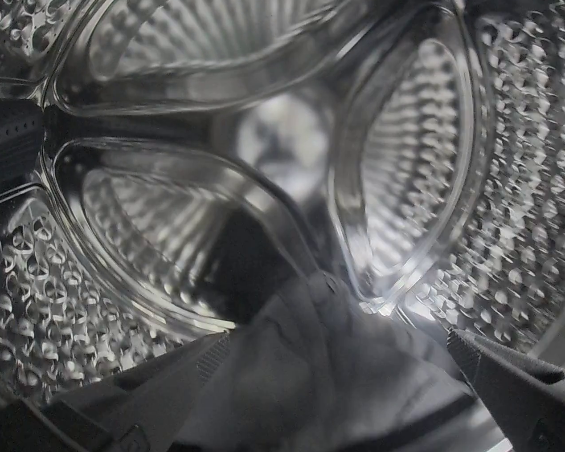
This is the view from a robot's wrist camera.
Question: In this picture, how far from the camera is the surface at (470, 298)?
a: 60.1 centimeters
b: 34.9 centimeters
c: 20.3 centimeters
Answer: c

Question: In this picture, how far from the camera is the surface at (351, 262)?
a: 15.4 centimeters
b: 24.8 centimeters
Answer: b

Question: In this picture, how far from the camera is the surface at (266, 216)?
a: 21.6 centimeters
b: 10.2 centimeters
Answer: a

